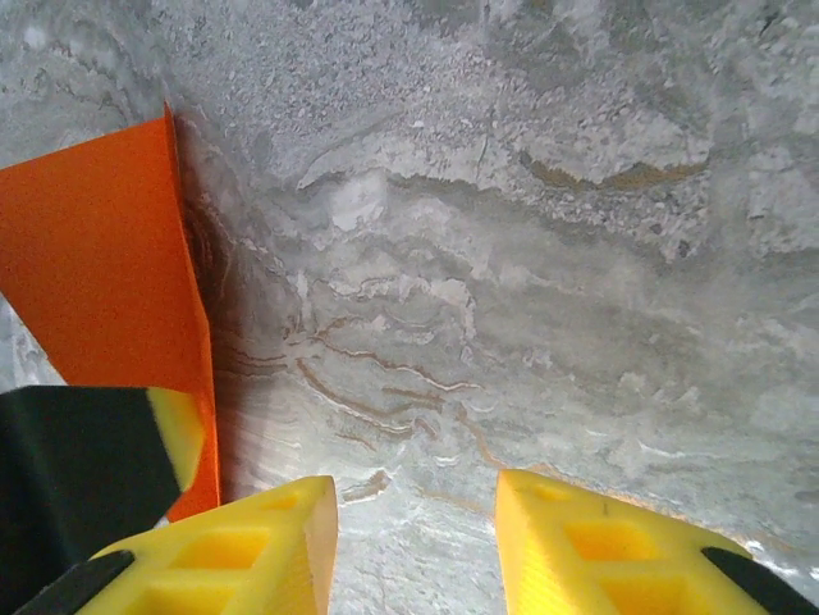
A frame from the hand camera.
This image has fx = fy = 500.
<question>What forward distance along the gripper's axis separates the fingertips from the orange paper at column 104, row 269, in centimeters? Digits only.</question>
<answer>12.2</answer>
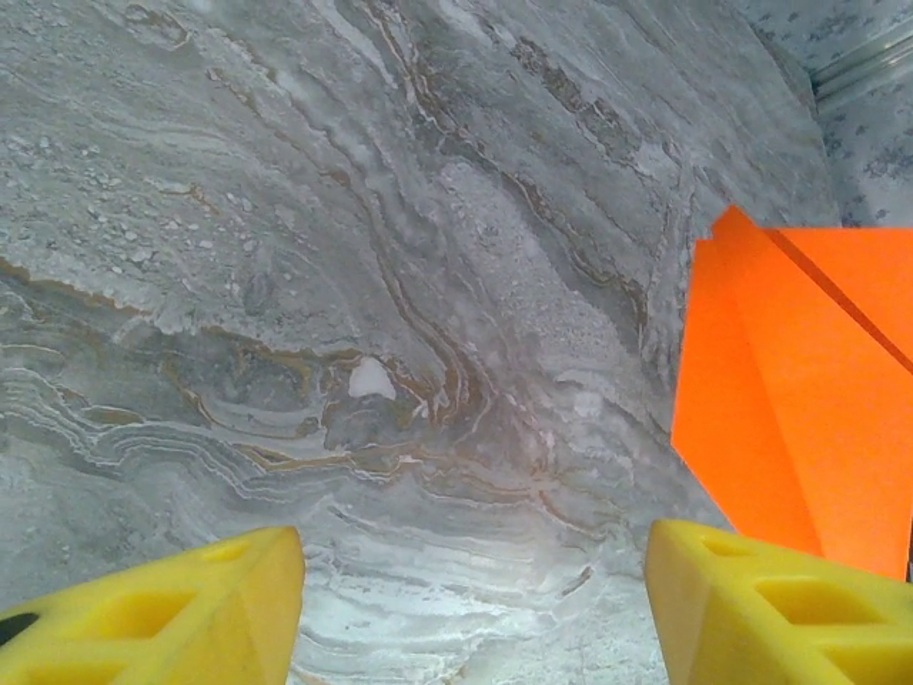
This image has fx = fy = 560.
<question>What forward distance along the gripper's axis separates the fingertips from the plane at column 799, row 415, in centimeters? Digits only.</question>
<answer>12.7</answer>
